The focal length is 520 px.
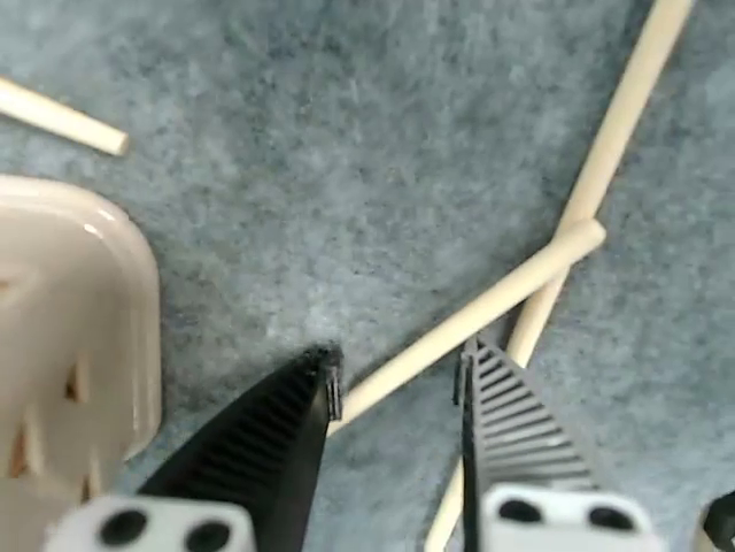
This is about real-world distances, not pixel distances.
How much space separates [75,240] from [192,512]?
5.2cm

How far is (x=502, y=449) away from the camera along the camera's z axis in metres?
0.088

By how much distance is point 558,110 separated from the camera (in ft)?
0.311

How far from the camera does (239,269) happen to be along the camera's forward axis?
4.23 inches

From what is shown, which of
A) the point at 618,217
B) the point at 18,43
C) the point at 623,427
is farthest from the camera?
the point at 623,427

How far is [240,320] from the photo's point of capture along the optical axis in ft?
0.371

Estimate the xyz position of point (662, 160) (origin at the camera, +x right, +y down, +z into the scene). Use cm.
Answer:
(5.6, -2.2, 10.0)

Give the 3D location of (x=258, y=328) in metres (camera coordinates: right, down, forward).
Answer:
(-0.024, 0.012, 0.114)

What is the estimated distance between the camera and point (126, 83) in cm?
8.9

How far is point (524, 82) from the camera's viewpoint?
0.092 metres

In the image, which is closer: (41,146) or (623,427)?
(41,146)

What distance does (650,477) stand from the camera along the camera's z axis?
141 millimetres

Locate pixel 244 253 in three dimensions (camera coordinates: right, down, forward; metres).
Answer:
(-0.025, -0.005, 0.106)

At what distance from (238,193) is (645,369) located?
101 millimetres

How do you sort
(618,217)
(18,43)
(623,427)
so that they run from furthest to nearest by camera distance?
1. (623,427)
2. (618,217)
3. (18,43)

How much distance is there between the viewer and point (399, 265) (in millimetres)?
108

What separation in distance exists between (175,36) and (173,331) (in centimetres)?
6.0

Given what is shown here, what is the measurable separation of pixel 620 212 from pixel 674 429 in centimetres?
6.5

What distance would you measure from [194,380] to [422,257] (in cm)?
6.0

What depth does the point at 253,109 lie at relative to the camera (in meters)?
0.092

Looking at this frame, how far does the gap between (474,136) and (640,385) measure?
0.247 feet

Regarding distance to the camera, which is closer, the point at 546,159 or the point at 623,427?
the point at 546,159
